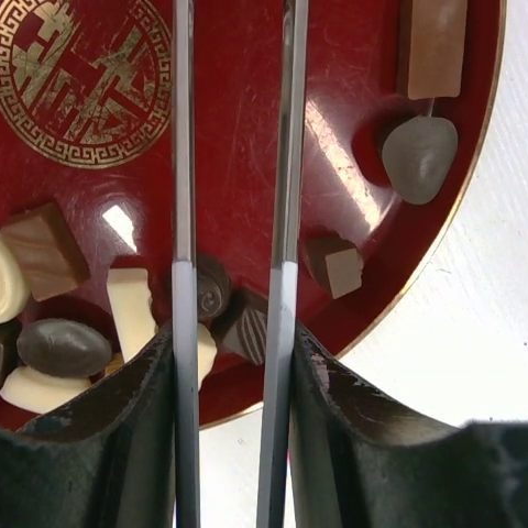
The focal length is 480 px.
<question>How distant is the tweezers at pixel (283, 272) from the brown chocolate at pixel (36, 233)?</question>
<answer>11.2 cm</answer>
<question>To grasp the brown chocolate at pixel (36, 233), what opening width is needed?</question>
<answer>2.2 cm</answer>
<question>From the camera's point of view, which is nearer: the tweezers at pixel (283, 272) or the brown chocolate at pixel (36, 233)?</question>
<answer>the tweezers</answer>
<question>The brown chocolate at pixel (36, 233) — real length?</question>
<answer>3.4 cm</answer>
